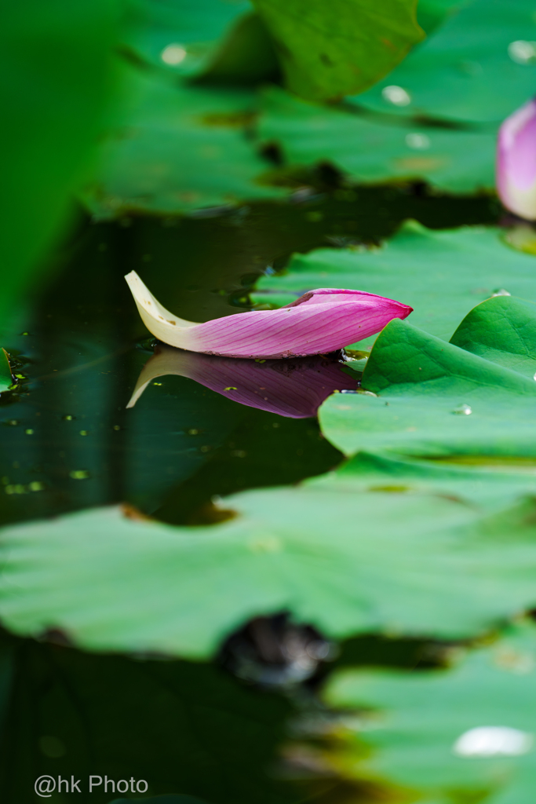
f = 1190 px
**Question:** Depth reading at the pink lotus petal at 275,327 in cm? Answer in a sentence.
**Answer:** The image puts the pink lotus petal at 275,327 at a depth of 44.7 cm.

**Question:** Roughly how long would you say the pink lotus petal at 275,327 is in cm? Answer in a sentence.
**Answer:** In real life, the pink lotus petal at 275,327 is about 10.0 cm long.

